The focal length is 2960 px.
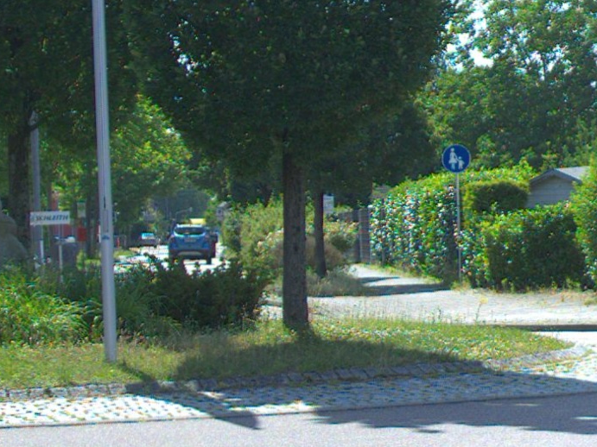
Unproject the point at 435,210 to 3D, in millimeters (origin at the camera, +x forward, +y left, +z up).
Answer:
(74162, -3429, 320)

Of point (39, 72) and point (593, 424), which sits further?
point (39, 72)

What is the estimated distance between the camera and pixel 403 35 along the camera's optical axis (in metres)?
27.9

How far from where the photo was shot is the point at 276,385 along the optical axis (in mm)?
25353

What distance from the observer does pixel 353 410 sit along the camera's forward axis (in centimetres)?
2323

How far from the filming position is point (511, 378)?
1016 inches

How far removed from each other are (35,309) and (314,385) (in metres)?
4.32

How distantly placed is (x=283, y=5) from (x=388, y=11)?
972mm

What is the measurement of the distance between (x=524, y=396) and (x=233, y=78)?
6207mm

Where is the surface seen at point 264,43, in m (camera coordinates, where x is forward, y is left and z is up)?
(27.67, 0.31, 1.66)

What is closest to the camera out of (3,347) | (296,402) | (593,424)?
(593,424)

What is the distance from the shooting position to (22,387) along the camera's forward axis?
25.3m

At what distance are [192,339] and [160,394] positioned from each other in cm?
367

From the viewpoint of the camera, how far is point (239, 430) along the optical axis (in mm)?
21778

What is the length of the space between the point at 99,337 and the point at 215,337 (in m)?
1.26

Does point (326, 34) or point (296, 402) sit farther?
point (326, 34)

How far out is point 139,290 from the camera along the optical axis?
26980 millimetres

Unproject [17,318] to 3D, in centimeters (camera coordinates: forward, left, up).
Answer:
(2873, 270, -92)

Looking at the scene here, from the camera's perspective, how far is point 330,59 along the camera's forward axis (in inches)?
1088

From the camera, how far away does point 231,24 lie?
94.7ft

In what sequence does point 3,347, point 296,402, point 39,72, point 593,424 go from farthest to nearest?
1. point 39,72
2. point 3,347
3. point 296,402
4. point 593,424

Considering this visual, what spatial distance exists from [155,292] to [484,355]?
374 centimetres
